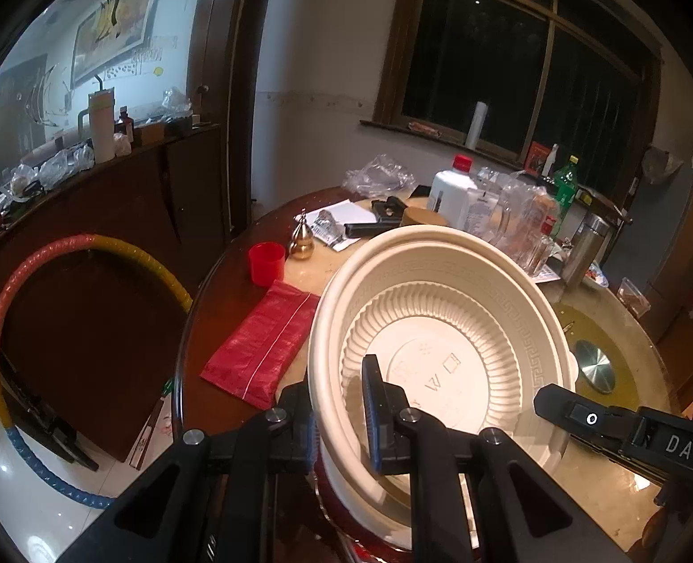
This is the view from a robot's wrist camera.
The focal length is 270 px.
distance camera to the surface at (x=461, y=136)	1.3 m
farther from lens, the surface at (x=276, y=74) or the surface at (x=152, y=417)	the surface at (x=276, y=74)
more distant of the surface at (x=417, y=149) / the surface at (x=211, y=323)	the surface at (x=417, y=149)
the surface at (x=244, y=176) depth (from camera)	1.5 m
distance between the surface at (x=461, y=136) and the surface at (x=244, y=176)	1.3 m
